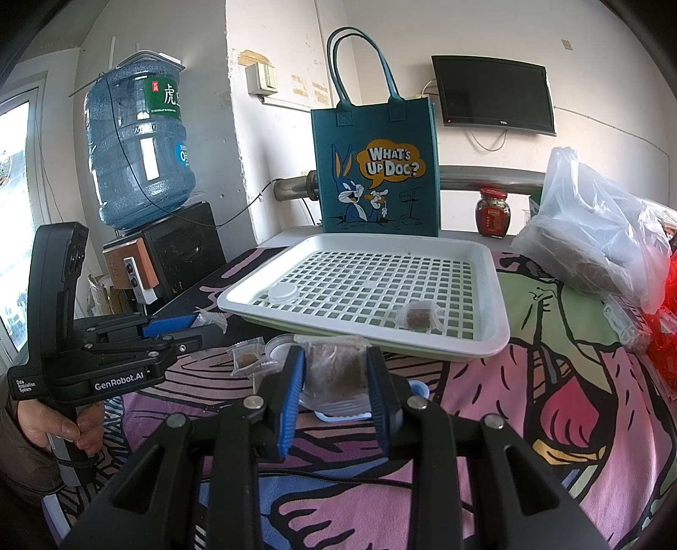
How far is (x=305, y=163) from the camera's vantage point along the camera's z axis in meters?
0.806

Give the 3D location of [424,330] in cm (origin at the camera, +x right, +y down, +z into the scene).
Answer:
(8.1, 4.1, 22.5)

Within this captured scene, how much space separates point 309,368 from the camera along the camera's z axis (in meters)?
0.118

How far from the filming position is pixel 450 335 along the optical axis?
22.3 cm

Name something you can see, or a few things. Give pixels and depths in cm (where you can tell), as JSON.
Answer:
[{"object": "similar brown-block packet", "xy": [337, 370], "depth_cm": 11.5}, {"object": "tray", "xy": [487, 296], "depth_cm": 24.1}, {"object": "water jug", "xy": [136, 148]}]

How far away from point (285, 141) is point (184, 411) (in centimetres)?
73.7

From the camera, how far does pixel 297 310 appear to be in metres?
0.301

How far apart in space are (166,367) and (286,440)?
0.105 m

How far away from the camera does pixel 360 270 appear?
376 mm

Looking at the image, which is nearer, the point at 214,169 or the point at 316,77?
the point at 214,169

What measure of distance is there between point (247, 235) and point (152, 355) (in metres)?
0.539

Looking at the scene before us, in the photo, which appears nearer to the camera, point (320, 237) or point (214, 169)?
point (320, 237)

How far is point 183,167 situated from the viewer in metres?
0.465

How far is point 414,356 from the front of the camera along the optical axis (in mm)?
220

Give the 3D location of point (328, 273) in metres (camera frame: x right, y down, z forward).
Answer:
(-0.009, -0.018, 0.377)

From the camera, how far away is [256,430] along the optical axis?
0.068 meters

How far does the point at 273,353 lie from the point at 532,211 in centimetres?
54.8

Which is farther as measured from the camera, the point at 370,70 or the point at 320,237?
the point at 370,70
